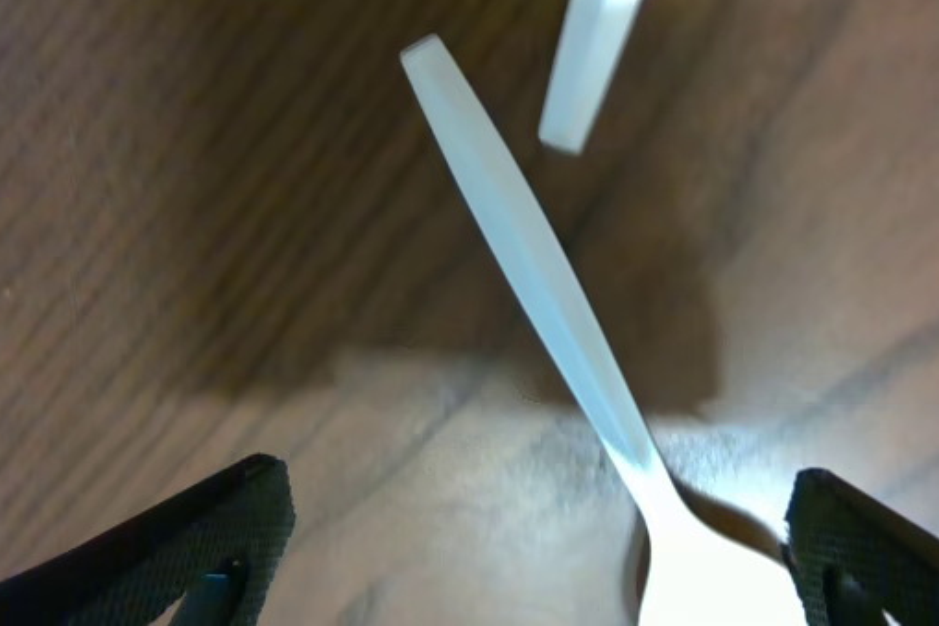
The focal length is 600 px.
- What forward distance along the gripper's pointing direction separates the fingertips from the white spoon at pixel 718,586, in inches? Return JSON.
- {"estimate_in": 0.6}
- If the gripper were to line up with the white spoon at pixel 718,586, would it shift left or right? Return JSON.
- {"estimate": "right"}
